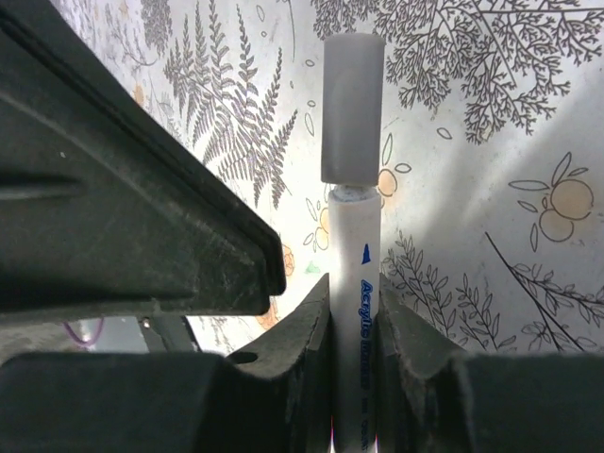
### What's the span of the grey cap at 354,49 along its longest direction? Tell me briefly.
Around 3.0 cm long.

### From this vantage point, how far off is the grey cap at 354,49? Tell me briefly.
Roughly 8.1 cm.

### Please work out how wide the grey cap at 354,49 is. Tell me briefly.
I'd estimate 1.2 cm.

